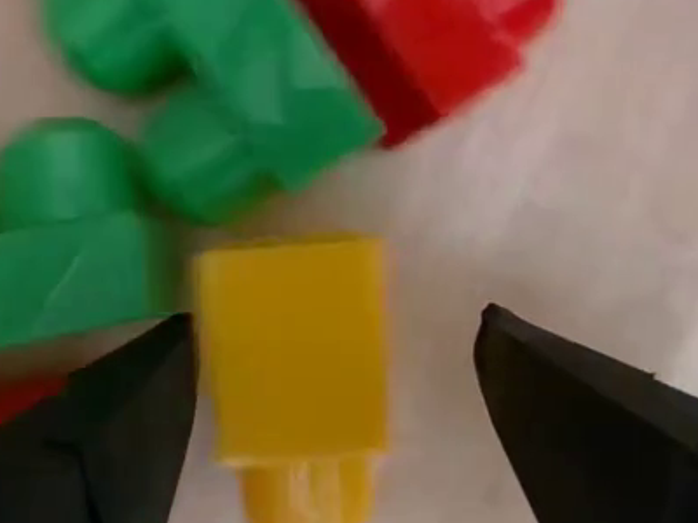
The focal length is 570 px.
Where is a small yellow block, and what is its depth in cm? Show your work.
Position in the image: (288, 349)
Edges: (211, 397), (388, 388)
Apparent size = sqrt((388 - 211)**2 + (397 - 388)**2) = 177 px
True size ~ 3.0 cm
Distance from the camera = focal length * true size / apparent size = 570 * 3.0 / 177 = 9.7 cm
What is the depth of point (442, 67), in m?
0.09
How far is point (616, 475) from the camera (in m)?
0.07
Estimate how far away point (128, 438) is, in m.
0.07
